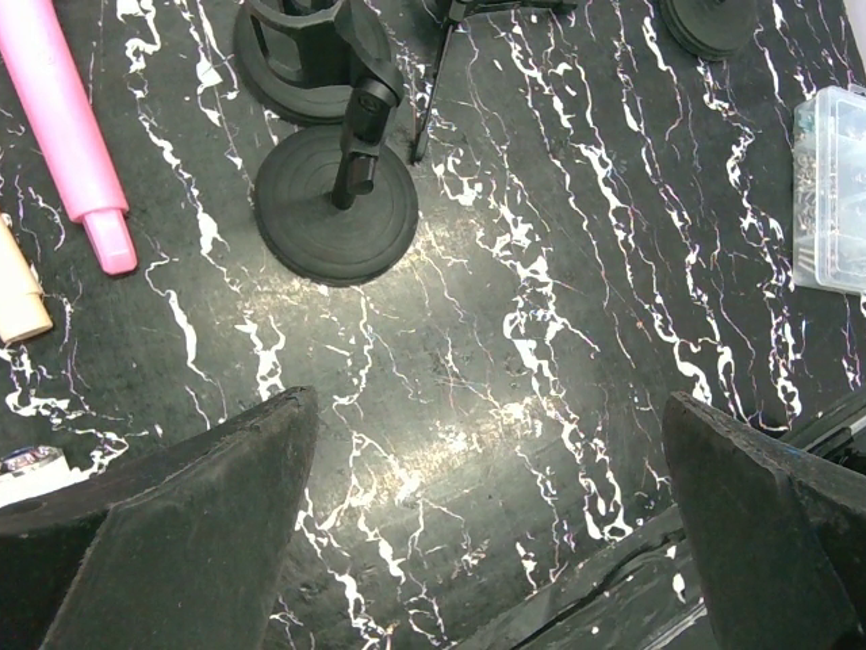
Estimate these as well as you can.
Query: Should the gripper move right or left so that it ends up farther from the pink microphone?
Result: right
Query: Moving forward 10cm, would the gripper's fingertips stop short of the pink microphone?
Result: yes
